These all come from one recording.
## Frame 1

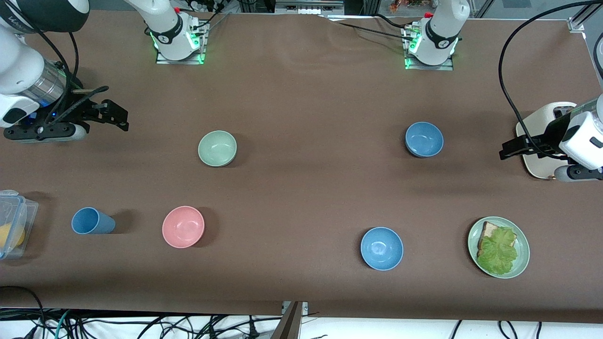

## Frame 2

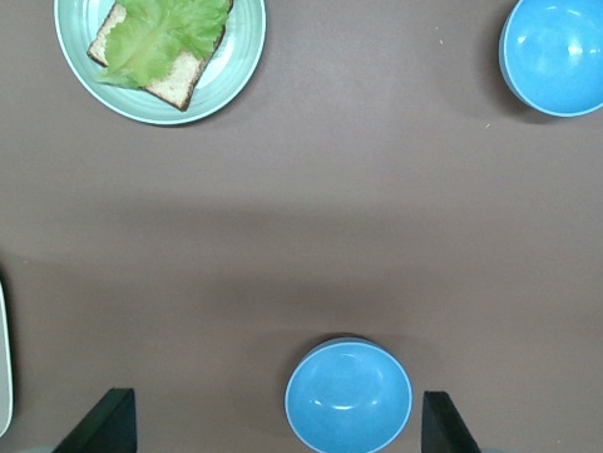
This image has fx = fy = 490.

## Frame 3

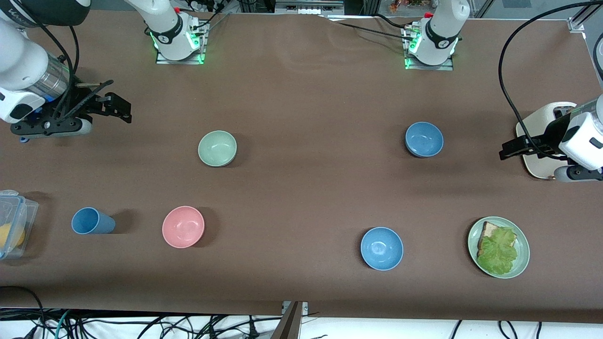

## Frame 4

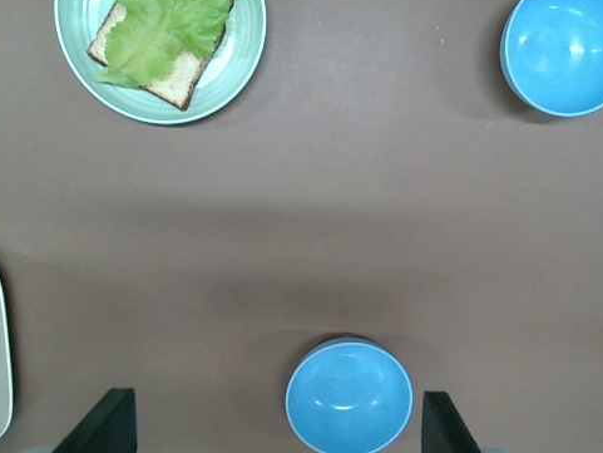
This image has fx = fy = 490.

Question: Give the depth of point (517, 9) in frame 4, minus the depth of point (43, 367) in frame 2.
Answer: -11.8 centimeters

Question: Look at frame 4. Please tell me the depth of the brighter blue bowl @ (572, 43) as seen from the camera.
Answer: Around 48.8 centimeters

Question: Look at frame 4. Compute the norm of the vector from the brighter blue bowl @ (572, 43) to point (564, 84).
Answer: Around 4.3 centimeters

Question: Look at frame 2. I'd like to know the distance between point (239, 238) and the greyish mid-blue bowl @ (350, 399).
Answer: Around 22.5 centimeters

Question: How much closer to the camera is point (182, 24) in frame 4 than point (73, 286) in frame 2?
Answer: 8.6 centimeters

